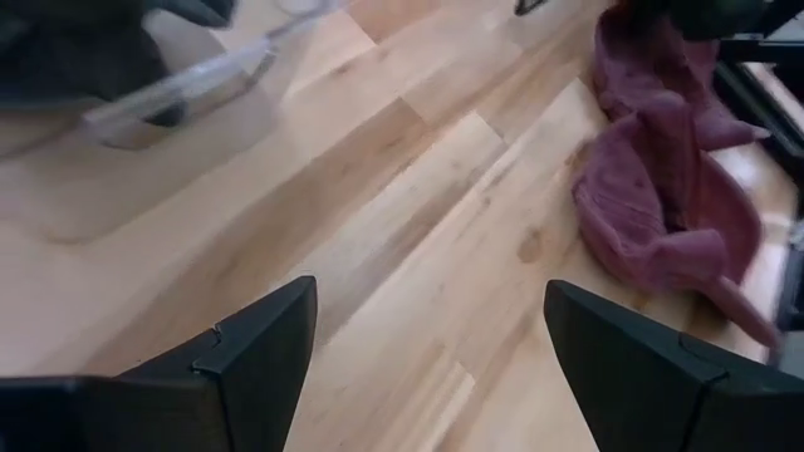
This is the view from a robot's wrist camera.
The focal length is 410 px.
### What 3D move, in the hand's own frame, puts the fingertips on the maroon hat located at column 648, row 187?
right 8.3 inches, down 1.3 inches and forward 10.3 inches

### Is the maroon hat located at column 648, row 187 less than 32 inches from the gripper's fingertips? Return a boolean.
true

